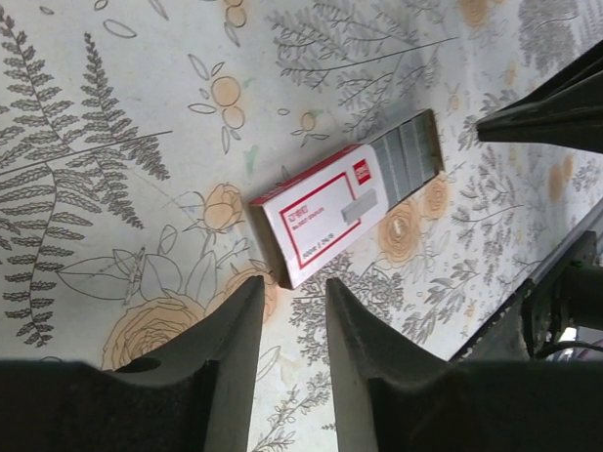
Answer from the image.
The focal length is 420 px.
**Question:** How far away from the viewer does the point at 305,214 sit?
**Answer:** 17.2 cm

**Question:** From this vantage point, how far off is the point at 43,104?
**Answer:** 11.9 cm

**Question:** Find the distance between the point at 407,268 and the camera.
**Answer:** 24.6 cm

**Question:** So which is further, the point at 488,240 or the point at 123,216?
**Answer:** The point at 488,240

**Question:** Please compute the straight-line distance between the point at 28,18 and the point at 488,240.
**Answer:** 30.4 cm

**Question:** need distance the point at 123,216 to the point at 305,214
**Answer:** 7.0 cm

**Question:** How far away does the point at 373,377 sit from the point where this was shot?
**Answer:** 6.5 cm

